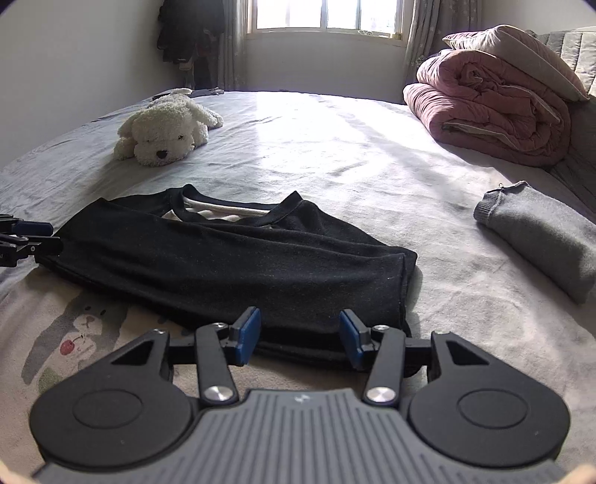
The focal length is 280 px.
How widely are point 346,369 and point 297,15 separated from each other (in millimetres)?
2784

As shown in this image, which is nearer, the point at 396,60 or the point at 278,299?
the point at 278,299

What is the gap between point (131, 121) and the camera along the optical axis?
41.1cm

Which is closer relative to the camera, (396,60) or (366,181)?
(366,181)

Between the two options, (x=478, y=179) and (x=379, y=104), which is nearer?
(x=478, y=179)

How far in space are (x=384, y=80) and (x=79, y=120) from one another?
238.2cm

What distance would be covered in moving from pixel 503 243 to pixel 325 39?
2.385 m

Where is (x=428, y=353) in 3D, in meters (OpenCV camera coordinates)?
(0.046, 0.038, 0.087)

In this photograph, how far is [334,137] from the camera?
1.901 feet

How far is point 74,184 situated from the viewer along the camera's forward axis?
387mm

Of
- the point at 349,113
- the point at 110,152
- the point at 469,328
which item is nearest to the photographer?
the point at 469,328

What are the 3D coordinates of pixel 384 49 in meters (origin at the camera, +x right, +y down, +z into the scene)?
(0.702, -1.637, 1.791)

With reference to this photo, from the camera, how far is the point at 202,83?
7.142 feet

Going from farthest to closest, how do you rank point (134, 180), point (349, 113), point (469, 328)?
point (349, 113)
point (134, 180)
point (469, 328)

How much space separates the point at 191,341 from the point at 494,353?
0.696 ft

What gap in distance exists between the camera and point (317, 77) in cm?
208.3

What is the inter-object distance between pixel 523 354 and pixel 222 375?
23.4 cm

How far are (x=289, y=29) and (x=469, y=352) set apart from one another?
268.5 cm

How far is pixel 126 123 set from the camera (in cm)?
41.3

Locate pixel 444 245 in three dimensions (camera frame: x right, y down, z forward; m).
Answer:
(0.156, -0.001, 0.272)

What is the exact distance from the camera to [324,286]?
0.655 feet

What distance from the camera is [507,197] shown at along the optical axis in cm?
30.0

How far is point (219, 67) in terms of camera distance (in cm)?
205.7
